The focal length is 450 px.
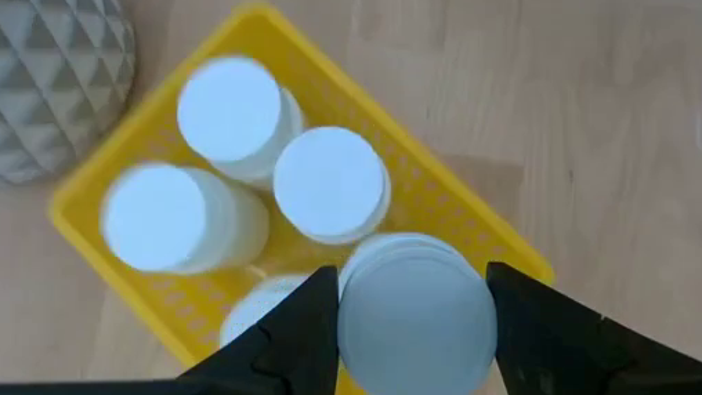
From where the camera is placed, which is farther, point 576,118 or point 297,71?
point 576,118

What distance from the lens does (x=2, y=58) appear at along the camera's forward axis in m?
0.15

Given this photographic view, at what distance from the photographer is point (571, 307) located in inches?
3.03

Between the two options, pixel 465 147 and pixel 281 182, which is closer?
pixel 281 182

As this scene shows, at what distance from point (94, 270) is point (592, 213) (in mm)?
243

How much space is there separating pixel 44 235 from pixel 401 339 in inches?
8.36

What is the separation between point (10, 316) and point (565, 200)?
0.908 ft

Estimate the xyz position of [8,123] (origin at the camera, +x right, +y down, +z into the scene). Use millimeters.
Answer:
(-130, -28, 174)

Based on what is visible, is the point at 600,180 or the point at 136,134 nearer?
the point at 136,134

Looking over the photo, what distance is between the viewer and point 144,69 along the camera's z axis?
231 mm

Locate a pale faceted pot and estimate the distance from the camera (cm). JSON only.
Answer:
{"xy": [4, 60], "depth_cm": 15.5}

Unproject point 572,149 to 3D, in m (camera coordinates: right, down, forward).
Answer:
(0.106, -0.023, 0.209)

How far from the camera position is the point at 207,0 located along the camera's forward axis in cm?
23.4

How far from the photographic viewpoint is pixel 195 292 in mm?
181

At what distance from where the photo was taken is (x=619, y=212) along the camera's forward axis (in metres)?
0.21

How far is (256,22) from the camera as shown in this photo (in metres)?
0.17

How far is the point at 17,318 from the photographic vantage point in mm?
225

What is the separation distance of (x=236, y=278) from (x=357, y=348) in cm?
13.0
